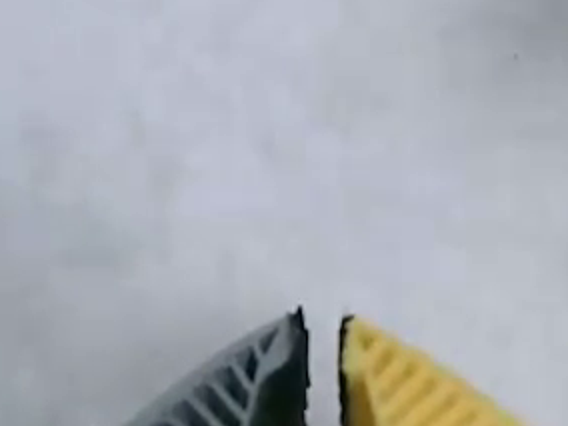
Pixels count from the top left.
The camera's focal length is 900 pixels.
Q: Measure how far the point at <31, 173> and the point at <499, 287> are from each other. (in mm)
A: Somewhere around 110 mm.
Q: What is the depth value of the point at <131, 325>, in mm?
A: I'd say 189 mm.
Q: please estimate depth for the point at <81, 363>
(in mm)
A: Roughly 191 mm from the viewpoint.
